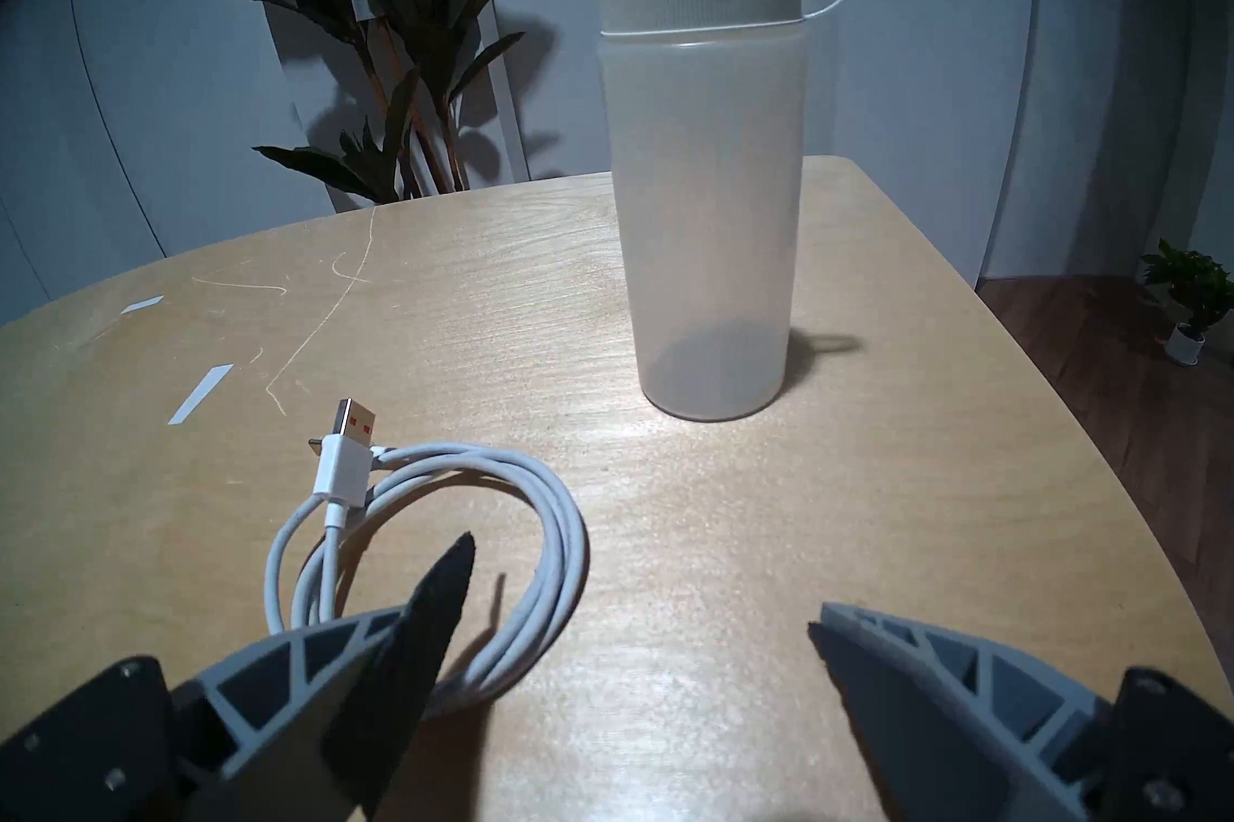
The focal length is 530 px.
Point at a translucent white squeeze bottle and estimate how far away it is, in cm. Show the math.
Pixel: (703, 219)
Edge pixels: (611, 170), (802, 166)
Span in the image = √((802 − 611)² + (170 − 166)²) = 191 px
True span ≈ 4.8 cm
Depth = focal length × true span ÷ span in the image = 530 × 4.8 ÷ 191 = 13.3 cm
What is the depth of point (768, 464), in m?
0.160
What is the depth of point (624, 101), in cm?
11.6
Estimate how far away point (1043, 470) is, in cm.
14.5
